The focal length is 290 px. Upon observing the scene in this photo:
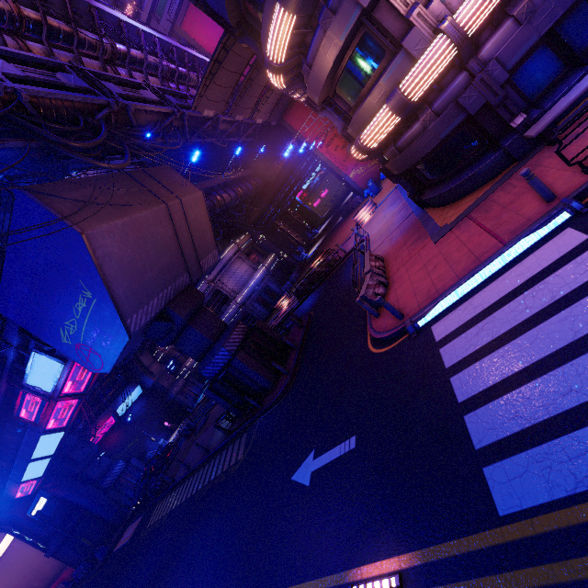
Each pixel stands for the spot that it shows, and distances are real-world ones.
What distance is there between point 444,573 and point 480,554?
657 millimetres

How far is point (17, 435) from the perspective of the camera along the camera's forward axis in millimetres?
21078

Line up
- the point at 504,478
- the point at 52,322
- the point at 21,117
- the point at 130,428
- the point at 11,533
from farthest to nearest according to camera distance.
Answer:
the point at 130,428
the point at 11,533
the point at 52,322
the point at 21,117
the point at 504,478

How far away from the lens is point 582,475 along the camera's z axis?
12.4ft

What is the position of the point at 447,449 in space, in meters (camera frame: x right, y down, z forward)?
(2.90, 2.94, 5.55)

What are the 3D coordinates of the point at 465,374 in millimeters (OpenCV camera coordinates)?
(3697, 1735, 6344)

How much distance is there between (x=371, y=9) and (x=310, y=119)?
24.3m

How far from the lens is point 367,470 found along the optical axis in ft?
22.6

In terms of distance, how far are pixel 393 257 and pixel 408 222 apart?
285 cm

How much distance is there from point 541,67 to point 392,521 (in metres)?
13.6

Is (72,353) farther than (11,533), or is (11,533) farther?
(11,533)

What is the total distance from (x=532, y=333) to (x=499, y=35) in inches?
361

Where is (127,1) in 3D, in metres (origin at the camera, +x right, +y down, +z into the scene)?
(-20.19, -35.43, 35.59)

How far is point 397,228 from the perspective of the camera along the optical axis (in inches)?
647

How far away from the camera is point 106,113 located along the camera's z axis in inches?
495

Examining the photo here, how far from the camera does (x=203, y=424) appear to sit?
2602 centimetres

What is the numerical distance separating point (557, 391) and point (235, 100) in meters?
22.2

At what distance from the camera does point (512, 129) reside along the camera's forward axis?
980 cm

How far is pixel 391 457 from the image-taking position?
21.4ft

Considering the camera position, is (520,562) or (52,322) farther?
(52,322)

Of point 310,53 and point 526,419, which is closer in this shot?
point 526,419

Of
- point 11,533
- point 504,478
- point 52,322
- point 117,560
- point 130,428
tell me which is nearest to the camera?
point 504,478

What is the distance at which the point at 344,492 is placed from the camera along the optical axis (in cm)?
704
